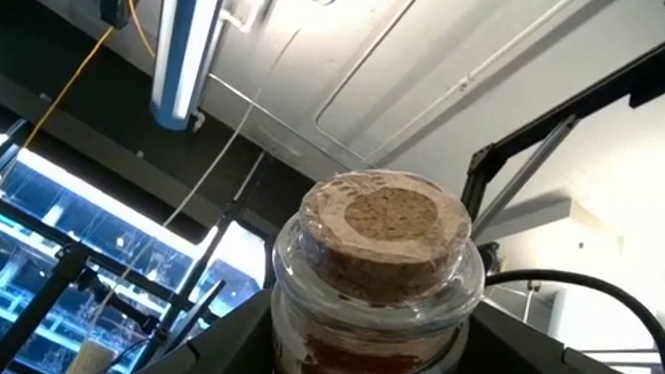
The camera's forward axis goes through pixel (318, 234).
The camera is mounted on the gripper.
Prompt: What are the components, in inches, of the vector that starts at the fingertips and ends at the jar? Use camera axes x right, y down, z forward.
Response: (-0.1, 0.1, -1.3)

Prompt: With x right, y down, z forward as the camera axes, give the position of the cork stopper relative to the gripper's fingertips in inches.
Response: (0.1, -0.8, -1.3)

